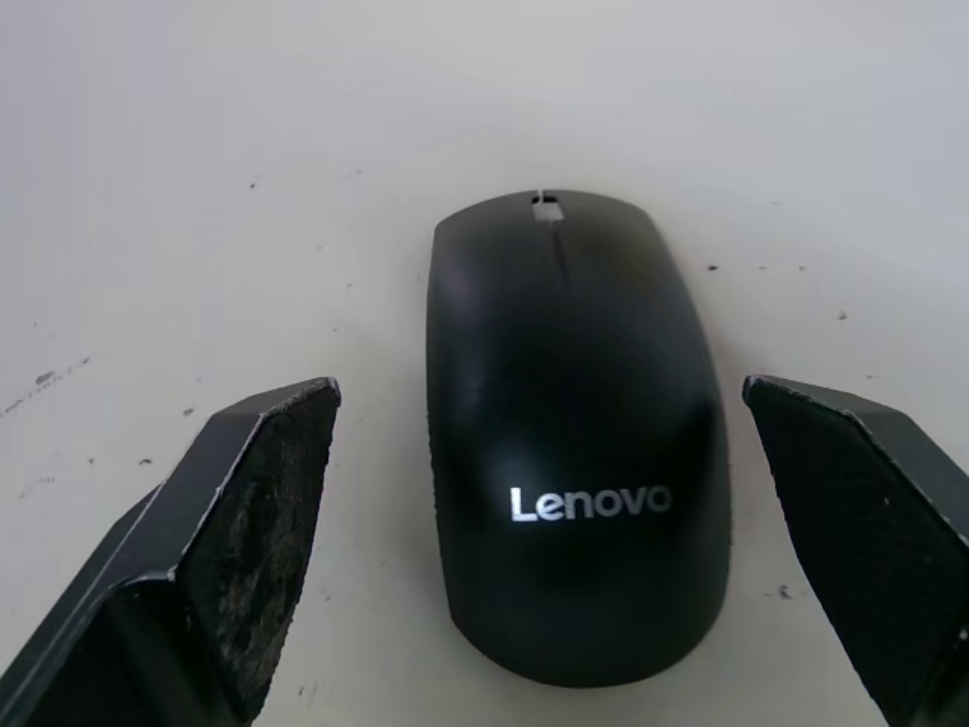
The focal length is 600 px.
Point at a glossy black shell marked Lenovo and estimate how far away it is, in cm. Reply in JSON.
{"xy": [577, 420], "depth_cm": 9.8}
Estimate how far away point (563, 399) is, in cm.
10.0
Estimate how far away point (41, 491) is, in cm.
12.1
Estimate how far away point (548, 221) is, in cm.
13.3
